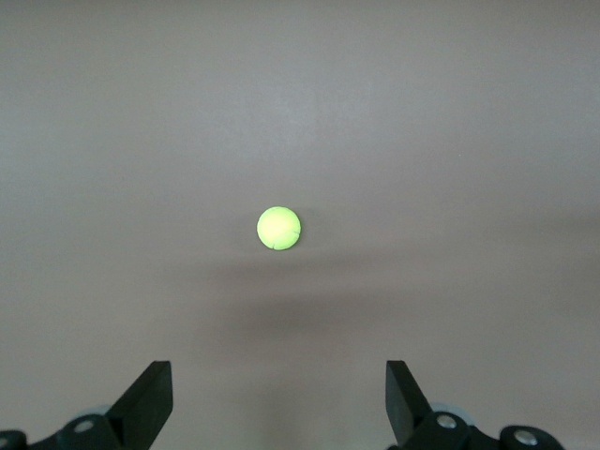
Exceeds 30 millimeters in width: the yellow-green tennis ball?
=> Yes
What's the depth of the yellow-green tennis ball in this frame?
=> 542 millimeters
